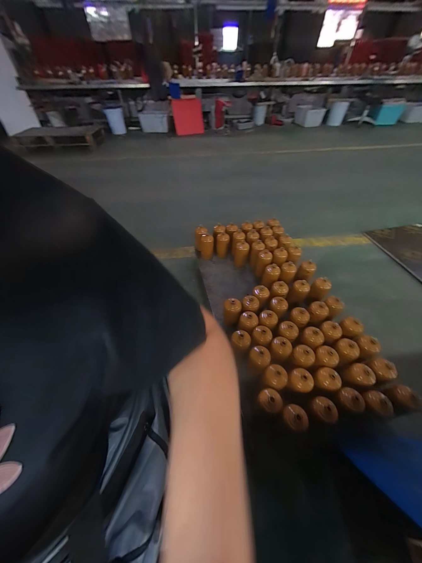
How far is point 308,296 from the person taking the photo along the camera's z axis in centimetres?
104.8

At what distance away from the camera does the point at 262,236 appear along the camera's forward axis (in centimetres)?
132.1

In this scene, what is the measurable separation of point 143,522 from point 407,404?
870 millimetres

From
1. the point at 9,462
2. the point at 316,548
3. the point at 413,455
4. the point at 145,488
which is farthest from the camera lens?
the point at 413,455

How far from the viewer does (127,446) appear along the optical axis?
25.6 centimetres

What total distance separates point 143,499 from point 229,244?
3.781ft

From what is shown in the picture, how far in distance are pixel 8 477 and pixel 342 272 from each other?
1733 millimetres

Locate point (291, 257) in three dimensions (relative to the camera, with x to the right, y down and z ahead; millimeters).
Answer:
(490, -147, 1191)

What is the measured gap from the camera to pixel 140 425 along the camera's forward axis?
0.28 meters

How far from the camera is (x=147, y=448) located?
10.38 inches

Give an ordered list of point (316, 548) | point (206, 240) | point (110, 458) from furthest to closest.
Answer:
point (206, 240)
point (316, 548)
point (110, 458)

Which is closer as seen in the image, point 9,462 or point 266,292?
point 9,462

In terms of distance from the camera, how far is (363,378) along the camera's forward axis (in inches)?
28.04

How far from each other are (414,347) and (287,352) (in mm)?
840

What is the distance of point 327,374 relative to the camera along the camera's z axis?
71.9cm

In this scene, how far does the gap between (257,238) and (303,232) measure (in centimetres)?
97.6

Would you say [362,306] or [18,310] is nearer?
[18,310]

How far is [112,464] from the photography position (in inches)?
9.37

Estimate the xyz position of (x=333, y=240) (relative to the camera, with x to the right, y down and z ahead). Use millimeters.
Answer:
(1038, -344, 1664)

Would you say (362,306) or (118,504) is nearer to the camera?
(118,504)

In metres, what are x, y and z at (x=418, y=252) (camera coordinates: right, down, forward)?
(1.676, -0.236, 1.584)

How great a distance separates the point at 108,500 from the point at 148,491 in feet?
0.17

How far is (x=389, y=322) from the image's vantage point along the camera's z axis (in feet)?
3.83
